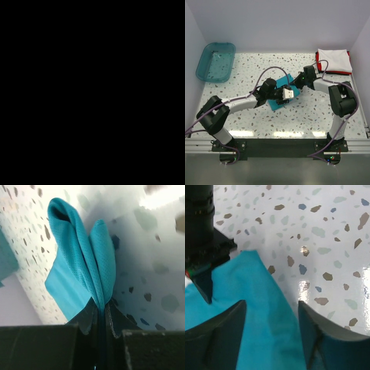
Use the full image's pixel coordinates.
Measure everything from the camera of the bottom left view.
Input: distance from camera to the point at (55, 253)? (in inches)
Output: Along the camera's viewing axis, the point at (55, 253) is 11 in out.
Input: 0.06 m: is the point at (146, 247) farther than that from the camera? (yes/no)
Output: yes
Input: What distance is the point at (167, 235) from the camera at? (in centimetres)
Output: The point at (167, 235) has a depth from the camera of 11 cm.
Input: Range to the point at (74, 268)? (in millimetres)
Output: The depth of the point at (74, 268) is 122 mm.
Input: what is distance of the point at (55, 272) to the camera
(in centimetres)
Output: The distance from the camera to the point at (55, 272) is 27 cm.
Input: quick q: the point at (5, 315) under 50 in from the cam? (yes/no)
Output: yes
